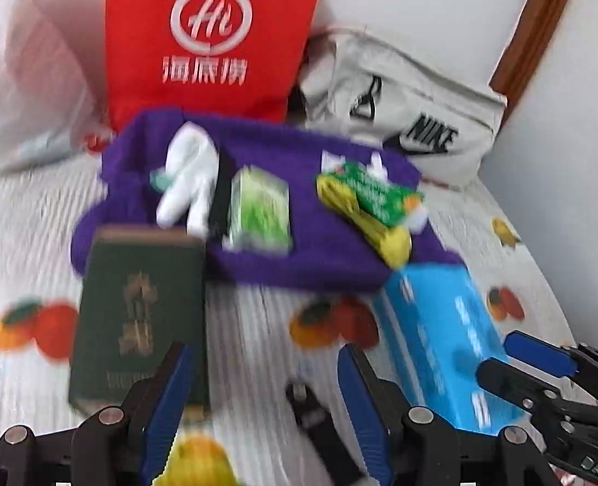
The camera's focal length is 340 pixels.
**Estimate the true distance between the spot at column 94, row 176 and the spot at column 201, row 73.**
It's about 16.5 cm.

**Estimate the true distance between the spot at column 137, row 375 and the spot at column 50, row 329.**
It's about 11.5 cm.

**Estimate the true distance between the spot at column 458, row 84 and the spot at column 289, row 204.**
It's about 32.3 cm.

**How far away does the spot at column 201, row 73 sit from the point where this was shot?**
Roughly 33.7 cm.

**Is it the case that the spot at column 50, row 329 lies farther from the camera than the spot at column 137, row 375? Write 1 for yes and 0 for no.**
1

**From where this photo was taken, how far away is the spot at column 94, row 176?**
The spot at column 94, row 176 sits about 30.7 cm away.

